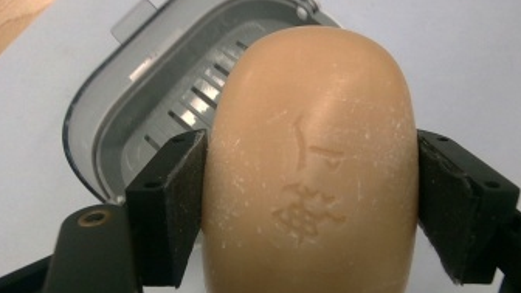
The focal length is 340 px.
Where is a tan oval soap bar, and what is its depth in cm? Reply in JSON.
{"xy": [310, 186], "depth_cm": 7.8}
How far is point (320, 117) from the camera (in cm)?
8.2
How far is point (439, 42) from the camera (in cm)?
20.1
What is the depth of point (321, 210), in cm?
7.8
